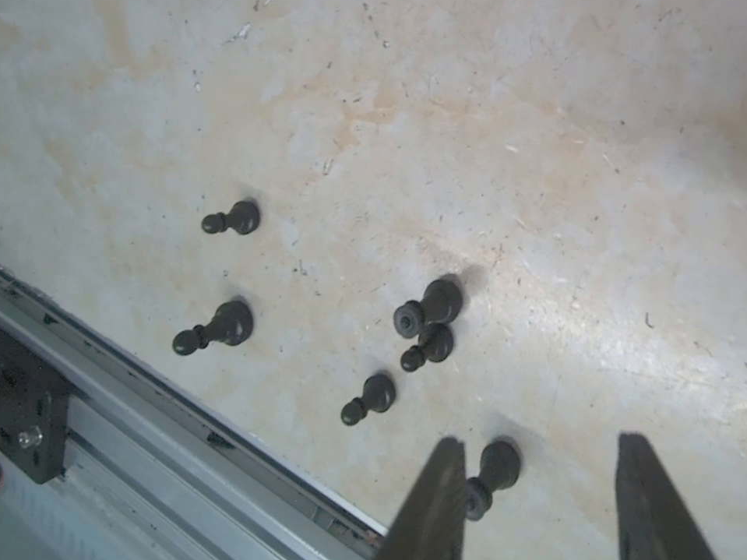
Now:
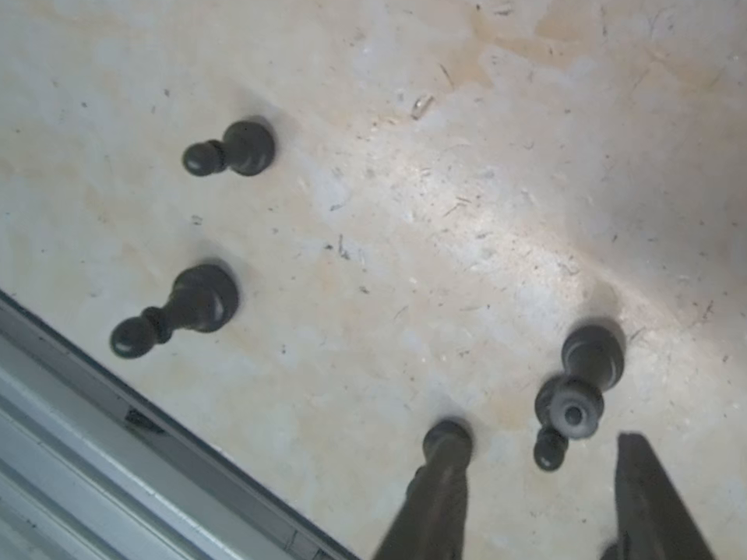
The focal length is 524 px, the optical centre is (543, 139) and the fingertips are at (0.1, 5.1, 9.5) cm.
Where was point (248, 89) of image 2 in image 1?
[241, 182]
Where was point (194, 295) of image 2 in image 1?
[225, 320]
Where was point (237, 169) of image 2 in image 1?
[236, 229]
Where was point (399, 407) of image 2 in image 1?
[350, 373]
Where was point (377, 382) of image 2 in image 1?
[334, 357]
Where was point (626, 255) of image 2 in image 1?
[449, 227]
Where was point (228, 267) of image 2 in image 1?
[245, 300]
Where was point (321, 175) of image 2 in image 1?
[284, 224]
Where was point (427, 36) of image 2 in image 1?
[323, 124]
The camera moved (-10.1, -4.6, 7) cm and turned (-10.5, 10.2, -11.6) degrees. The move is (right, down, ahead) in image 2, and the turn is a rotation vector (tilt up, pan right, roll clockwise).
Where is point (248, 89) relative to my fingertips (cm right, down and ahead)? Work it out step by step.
In image 1: (241, 182)
Lens distortion: small
Without the rotation = (241, 182) rotated by (10.5, -10.2, 11.6) degrees = (103, 4)
Shift in x = 103 - 248 = -145 px
Pixels from centre = 103 - 543 = -440 px
Depth = (focal length · move right - pixels from centre · move ahead) / shift = (524 · (-10.1) - (-440) · 7) / (-145) = (-5292.4 - (-3080)) / (-145) = -2212.4 / (-145) = 15.3 cm
Right of the camera = (x - centre x) · depth / focal length = (248 - 543) · 15.3 / 524 = -8.6 cm
Down from the camera = (y - centre y) · depth / focal length = (89 - 139) · 15.3 / 524 = -1.5 cm
From the fingertips = (right, down, depth) - fingertips = (-8.6, -1.5, 15.3) - (0.1, 5.1, 9.5) = (-8.7, -6.6, 5.8) cm
Between the fingers? no
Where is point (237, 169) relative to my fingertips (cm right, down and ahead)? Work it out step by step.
In image 1: (236, 229)
Lens distortion: small
Without the rotation = (236, 229) rotated by (10.5, -10.2, 11.6) degrees = (93, 56)
Shift in x = 93 - 237 = -144 px
Pixels from centre = 93 - 543 = -450 px
Depth = (focal length · move right - pixels from centre · move ahead) / shift = (524 · (-10.1) - (-450) · 7) / (-144) = (-5292.4 - (-3150)) / (-144) = -2142.4 / (-144) = 14.9 cm
Right of the camera = (x - centre x) · depth / focal length = (237 - 543) · 14.9 / 524 = -8.7 cm
Down from the camera = (y - centre y) · depth / focal length = (169 - 139) · 14.9 / 524 = 0.9 cm
From the fingertips = (right, down, depth) - fingertips = (-8.7, 0.9, 14.9) - (0.1, 5.1, 9.5) = (-8.8, -4.2, 5.4) cm
Between the fingers? no
